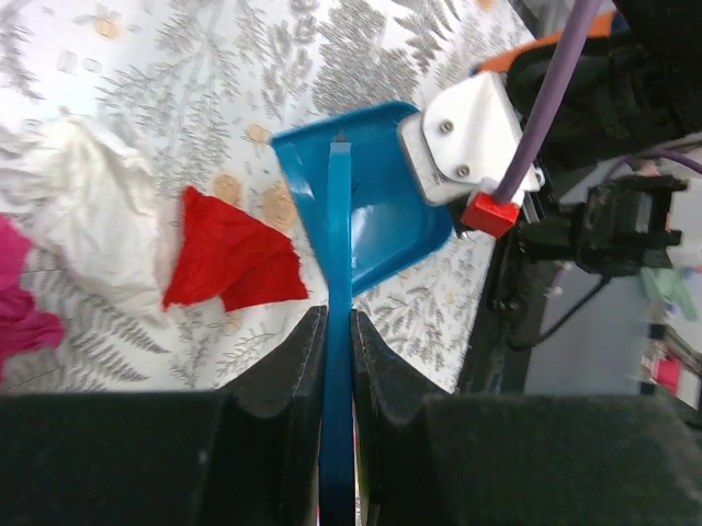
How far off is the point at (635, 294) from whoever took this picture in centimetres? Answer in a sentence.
The z-distance from the camera to the point at (635, 294) is 71.2 cm.
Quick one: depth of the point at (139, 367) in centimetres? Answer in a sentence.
In camera coordinates, the point at (139, 367) has a depth of 24.5 cm.
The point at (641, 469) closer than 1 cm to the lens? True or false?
false
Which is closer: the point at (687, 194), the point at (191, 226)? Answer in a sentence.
In this photo, of the point at (687, 194) and the point at (191, 226), the one closer to the camera is the point at (191, 226).
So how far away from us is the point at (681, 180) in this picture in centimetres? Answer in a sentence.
From the lens, the point at (681, 180) is about 35.1 cm away.
